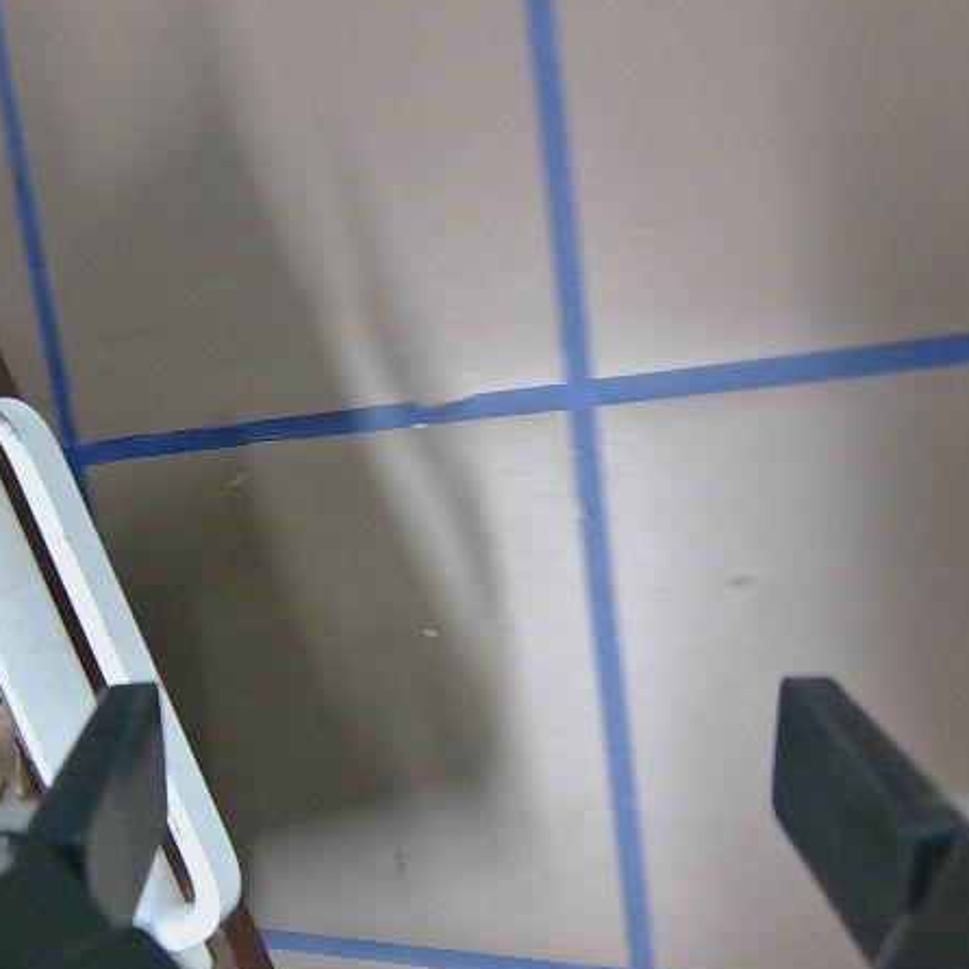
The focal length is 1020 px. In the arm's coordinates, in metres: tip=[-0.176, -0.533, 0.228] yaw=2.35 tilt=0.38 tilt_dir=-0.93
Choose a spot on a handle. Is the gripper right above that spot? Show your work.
Handle: at (40, 637)
Where the gripper would land: (669, 477)
Offset right in the image ≈ -0.144 m
Offset up in the image ≈ -0.026 m
Image right, in the arm's axes = (cos(yaw), sin(yaw)) = (cos(2.35), sin(2.35)) = (-0.703, 0.711)
Image up, in the arm's axes = (-sin(yaw), cos(yaw)) = (-0.711, -0.703)
Move = offset right × image right + offset up × image up = -0.144 × (-0.703, 0.711) + (-0.026) × (-0.711, -0.703) = (0.120, -0.084) m
Target = tip + move = (-0.176, -0.533) + (0.120, -0.084) = (-0.056, -0.617) m
Distance to move = √(0.120² + (-0.084)²) = 0.146 m
Lined up (within 0.02 m)? 0.146 ≥ 0.02, so no
